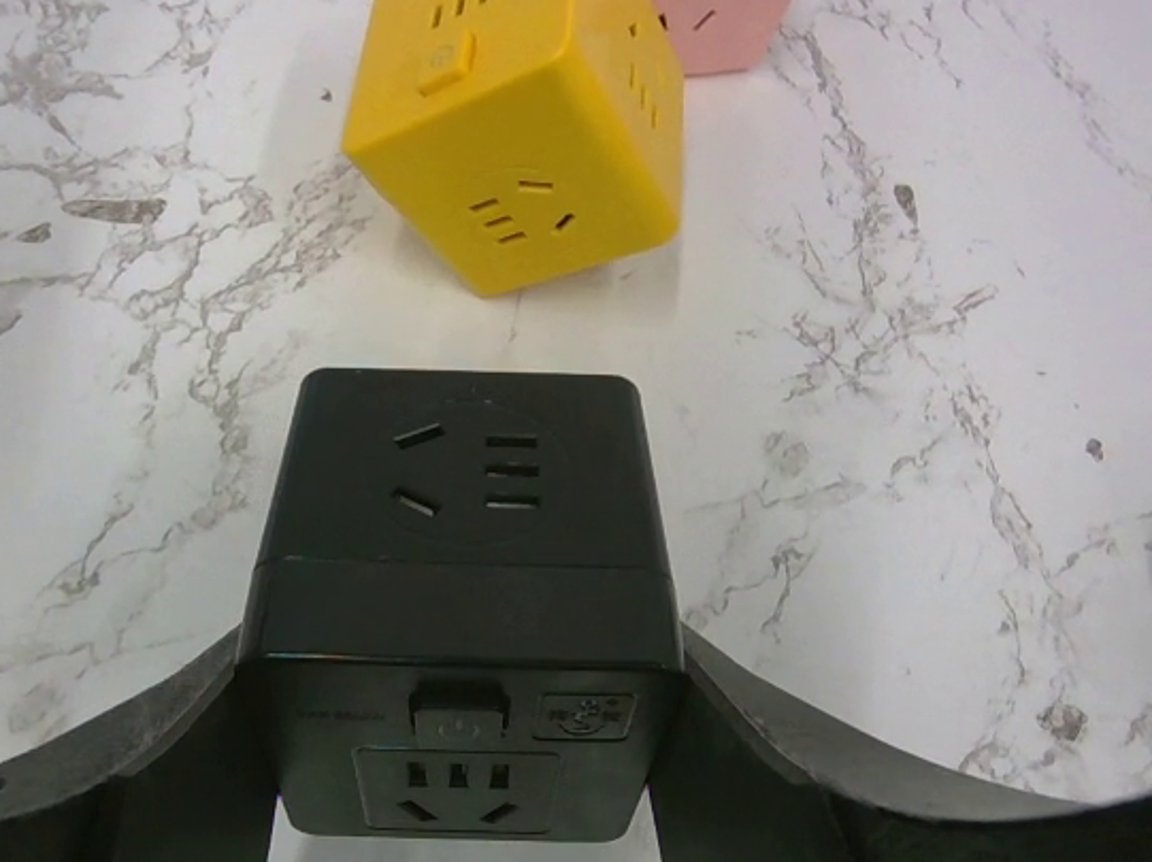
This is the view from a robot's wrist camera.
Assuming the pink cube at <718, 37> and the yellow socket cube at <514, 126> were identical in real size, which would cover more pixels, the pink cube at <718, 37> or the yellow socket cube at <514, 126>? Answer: the yellow socket cube
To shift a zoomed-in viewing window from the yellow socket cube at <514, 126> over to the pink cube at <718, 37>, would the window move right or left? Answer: right
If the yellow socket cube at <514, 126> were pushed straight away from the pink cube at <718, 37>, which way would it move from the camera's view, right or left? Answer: left
